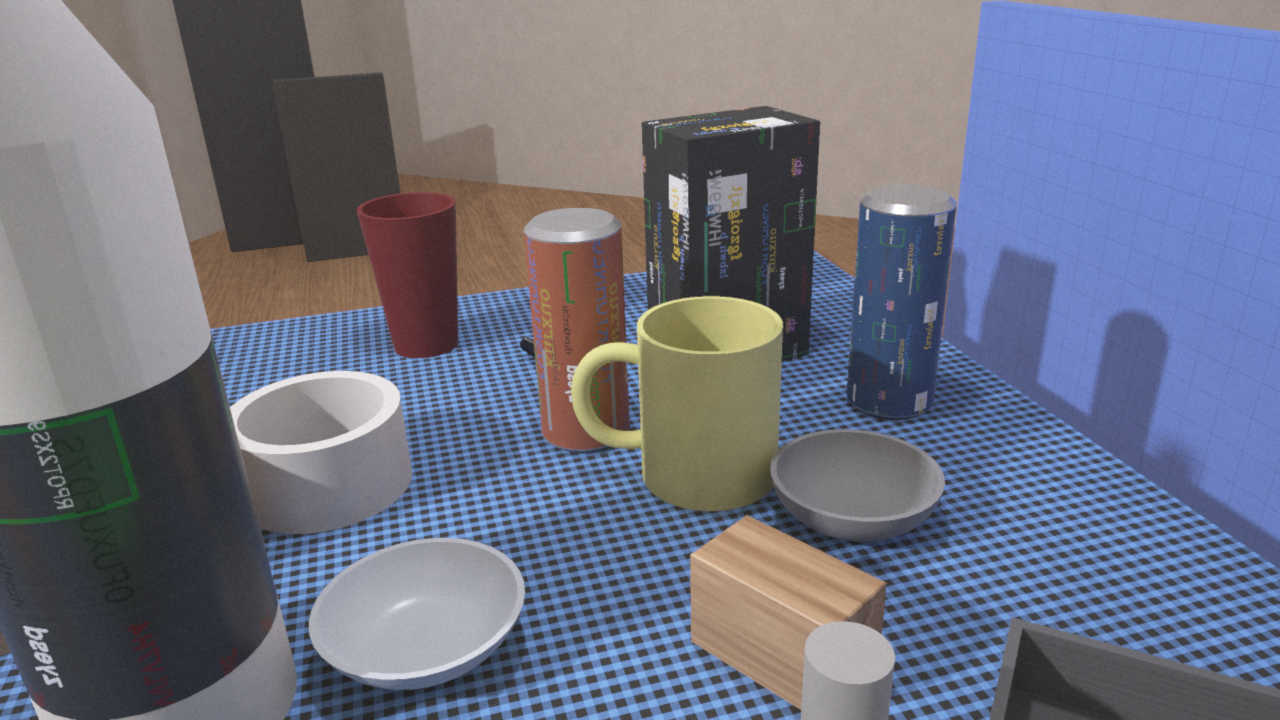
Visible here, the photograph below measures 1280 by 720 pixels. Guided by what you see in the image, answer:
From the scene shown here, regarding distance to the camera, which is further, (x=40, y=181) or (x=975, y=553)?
(x=975, y=553)

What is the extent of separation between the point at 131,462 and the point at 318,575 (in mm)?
176

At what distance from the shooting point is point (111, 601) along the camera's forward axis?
0.984ft

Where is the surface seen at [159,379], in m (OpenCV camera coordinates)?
(-0.149, 0.006, 0.290)

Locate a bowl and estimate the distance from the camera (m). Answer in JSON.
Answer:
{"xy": [417, 612], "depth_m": 0.416}

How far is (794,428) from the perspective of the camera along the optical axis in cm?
56.1

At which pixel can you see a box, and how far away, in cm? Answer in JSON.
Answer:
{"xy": [734, 211], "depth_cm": 58.0}

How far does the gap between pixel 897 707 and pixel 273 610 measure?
0.804ft

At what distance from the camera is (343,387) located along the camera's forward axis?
0.538m

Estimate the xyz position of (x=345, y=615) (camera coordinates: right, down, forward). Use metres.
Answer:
(-0.127, 0.110, 0.402)

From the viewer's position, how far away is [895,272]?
523 mm

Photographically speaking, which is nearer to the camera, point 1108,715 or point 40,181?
point 40,181

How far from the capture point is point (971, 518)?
1.552 ft

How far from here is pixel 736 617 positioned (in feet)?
1.219

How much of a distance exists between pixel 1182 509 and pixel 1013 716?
19.0cm

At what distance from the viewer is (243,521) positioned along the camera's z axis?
13.22 inches

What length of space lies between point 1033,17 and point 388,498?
0.629 metres

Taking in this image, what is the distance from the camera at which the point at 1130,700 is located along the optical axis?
1.130 feet

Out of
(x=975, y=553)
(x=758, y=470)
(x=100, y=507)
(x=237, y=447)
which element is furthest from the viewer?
(x=758, y=470)
